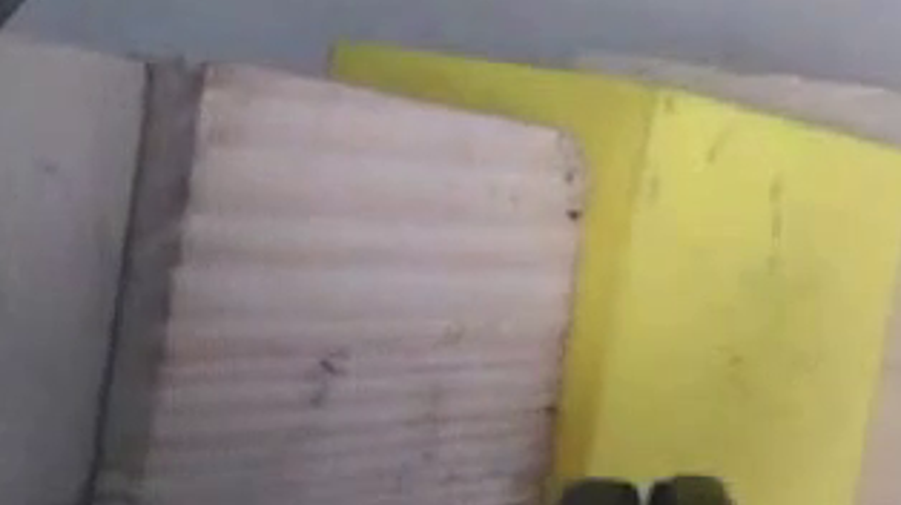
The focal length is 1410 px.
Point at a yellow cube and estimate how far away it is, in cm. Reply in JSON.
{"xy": [741, 239], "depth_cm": 17.0}
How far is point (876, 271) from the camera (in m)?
0.19
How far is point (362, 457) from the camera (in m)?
0.14
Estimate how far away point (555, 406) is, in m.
0.16
